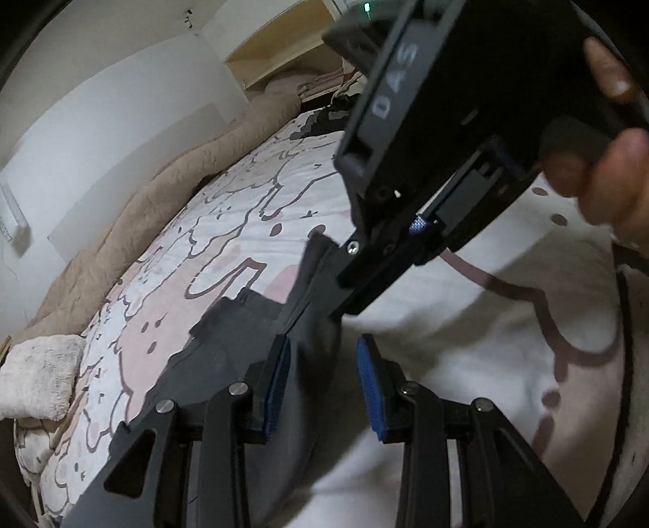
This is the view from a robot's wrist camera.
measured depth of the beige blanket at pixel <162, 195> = 79 cm
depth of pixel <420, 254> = 11 cm
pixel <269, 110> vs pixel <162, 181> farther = Pixel <269, 110>
